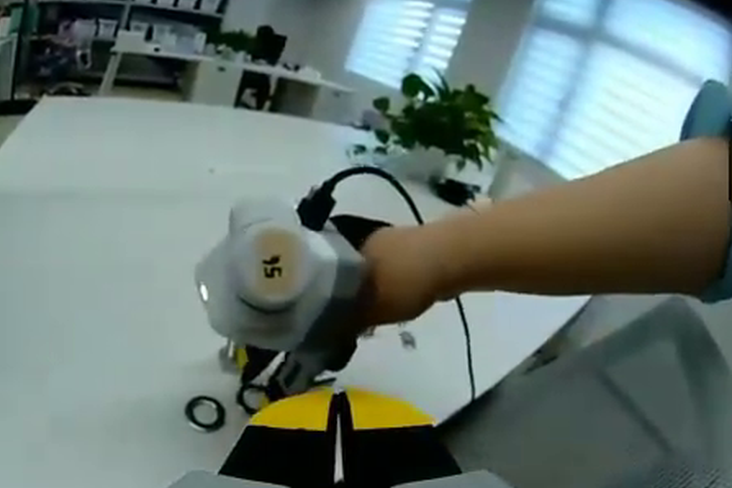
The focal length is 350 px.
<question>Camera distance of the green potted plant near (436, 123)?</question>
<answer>101.7 cm</answer>
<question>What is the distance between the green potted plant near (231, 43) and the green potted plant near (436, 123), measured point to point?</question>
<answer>307.8 cm</answer>
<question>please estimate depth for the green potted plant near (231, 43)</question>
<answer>316.2 cm</answer>
